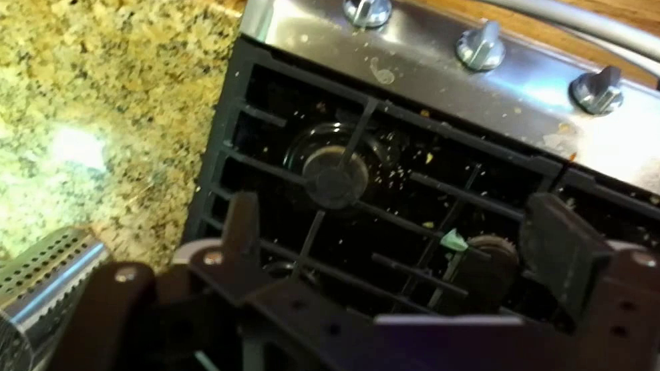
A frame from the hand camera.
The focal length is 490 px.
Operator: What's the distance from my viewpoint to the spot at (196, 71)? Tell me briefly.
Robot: Estimated at 56.5 centimeters.
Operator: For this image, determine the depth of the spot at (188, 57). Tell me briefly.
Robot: About 55.9 centimeters from the camera.
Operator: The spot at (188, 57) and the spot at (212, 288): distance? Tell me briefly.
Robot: 50.6 centimeters
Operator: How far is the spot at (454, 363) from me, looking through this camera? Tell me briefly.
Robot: About 8.8 centimeters from the camera.
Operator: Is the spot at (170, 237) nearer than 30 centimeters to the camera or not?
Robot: nope
